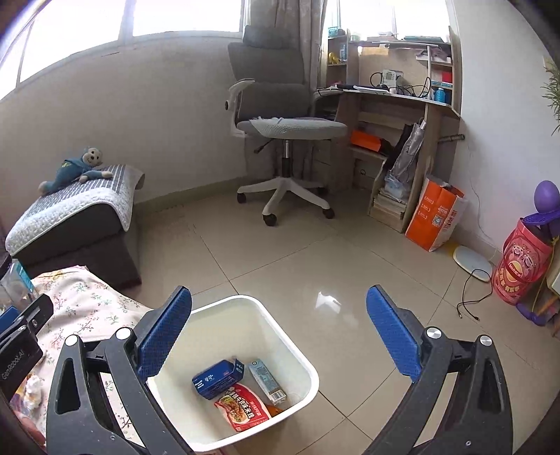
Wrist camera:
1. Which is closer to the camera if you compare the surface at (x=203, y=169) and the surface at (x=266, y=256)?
the surface at (x=266, y=256)
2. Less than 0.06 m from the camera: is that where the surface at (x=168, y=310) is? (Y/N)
N
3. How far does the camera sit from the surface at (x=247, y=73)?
0.949 m
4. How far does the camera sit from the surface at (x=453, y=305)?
0.603 m
